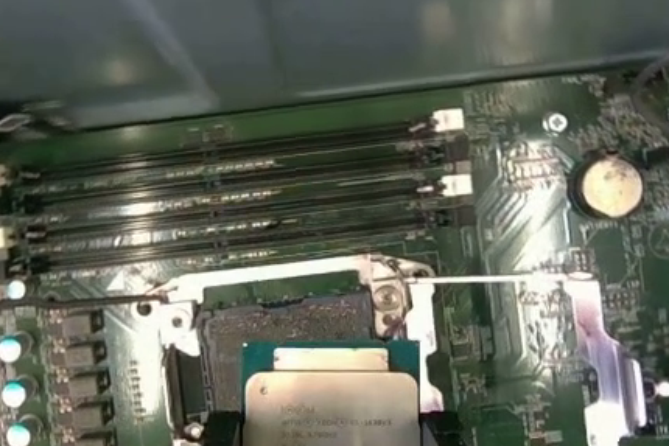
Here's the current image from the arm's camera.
Which of the thin locking lever or the coin battery seen at (607, 185) would come nearer the other if slid rightward in the camera's view?
the thin locking lever

In a frame centered on the coin battery seen at (607, 185) with image x pointing right, is the x coordinate of the thin locking lever negative or positive?
negative

Rejecting the object shown higher in the frame, which of the coin battery seen at (607, 185) or the thin locking lever would be chosen?
the thin locking lever

